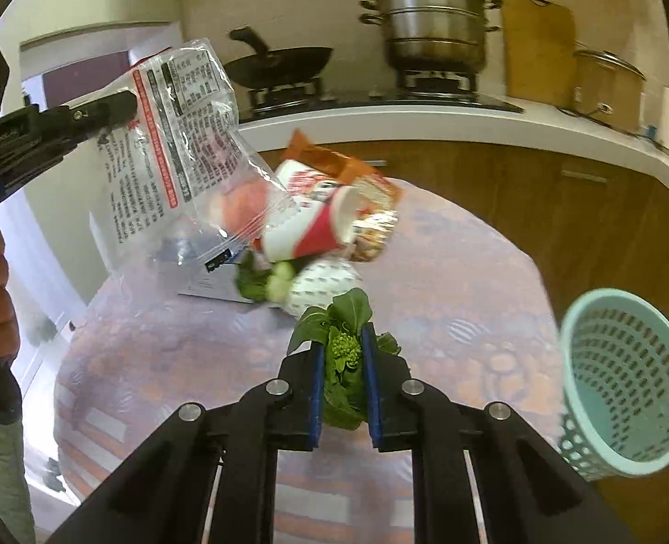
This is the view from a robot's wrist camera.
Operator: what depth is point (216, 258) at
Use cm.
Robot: 13.3
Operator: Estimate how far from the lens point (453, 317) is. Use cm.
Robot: 22.9
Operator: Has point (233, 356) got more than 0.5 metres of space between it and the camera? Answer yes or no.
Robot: no
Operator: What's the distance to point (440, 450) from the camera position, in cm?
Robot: 5.2
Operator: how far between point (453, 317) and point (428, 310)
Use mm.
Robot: 23
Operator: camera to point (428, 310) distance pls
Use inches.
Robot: 9.4
